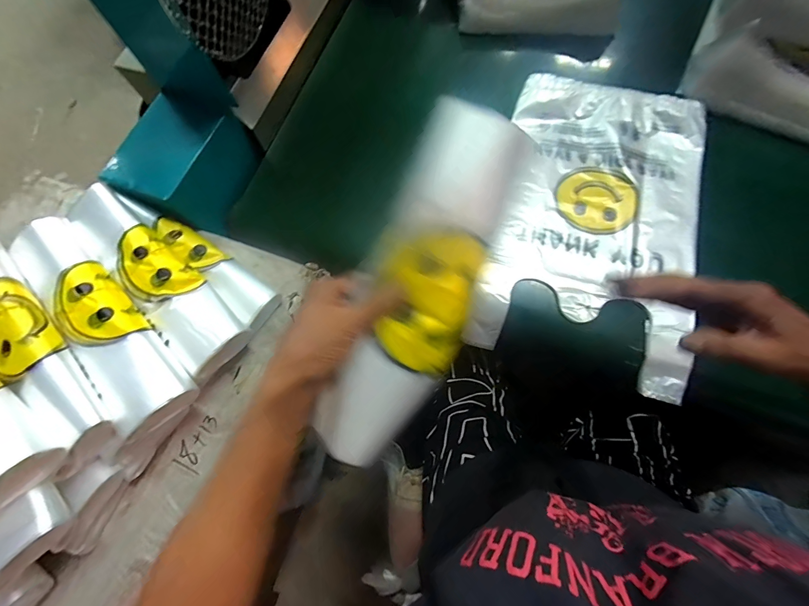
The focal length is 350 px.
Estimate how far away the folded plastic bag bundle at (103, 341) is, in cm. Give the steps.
Edge pixels: (40, 218), (168, 424)
Physical size ~ 29.2 cm
Size in the image = sqrt((168 - 40)**2 + (424 - 218)**2) = 243 px
Depth = focal length * physical size / size in the image = 350 * 29.2 / 243 = 42.1 cm
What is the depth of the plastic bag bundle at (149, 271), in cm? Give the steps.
Edge pixels: (84, 192), (228, 361)
Physical size ~ 29.6 cm
Size in the image = sqrt((228 - 84)**2 + (361 - 192)**2) = 222 px
Depth = focal length * physical size / size in the image = 350 * 29.6 / 222 = 46.7 cm
